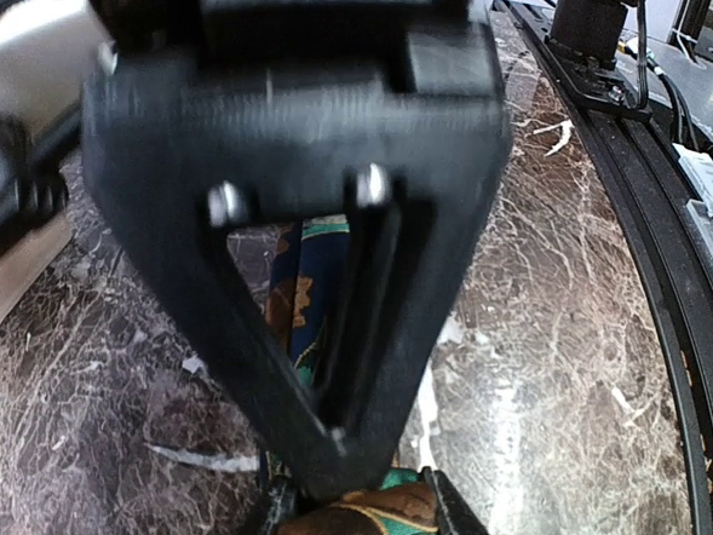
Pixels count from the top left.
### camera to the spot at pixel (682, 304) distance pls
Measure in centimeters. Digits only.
14.6

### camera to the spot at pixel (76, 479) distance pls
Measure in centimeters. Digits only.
9.9

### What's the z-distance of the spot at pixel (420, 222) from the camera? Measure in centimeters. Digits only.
6.4

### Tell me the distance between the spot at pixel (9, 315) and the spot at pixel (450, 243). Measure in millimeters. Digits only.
183

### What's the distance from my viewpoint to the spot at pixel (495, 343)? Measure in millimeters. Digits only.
136

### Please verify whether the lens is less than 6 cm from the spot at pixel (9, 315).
no

